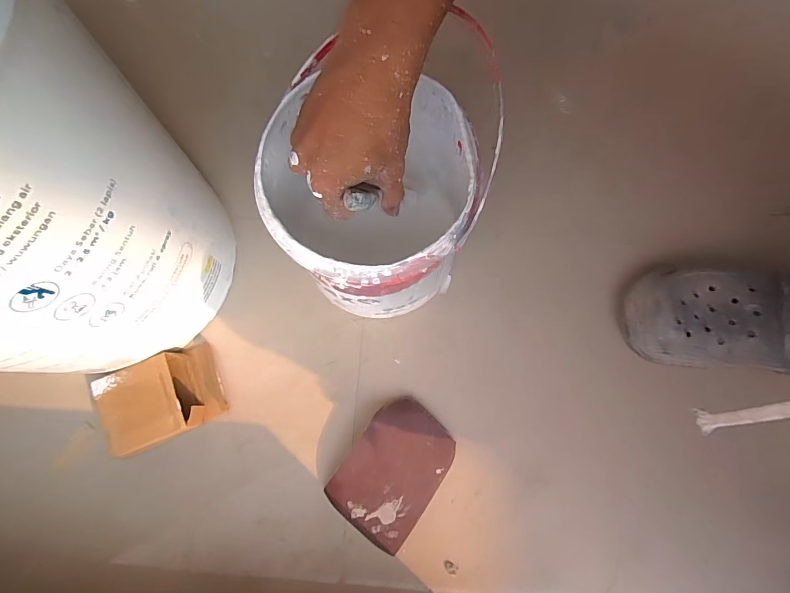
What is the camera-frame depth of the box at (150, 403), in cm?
44.9
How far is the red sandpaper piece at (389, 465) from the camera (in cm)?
43.8
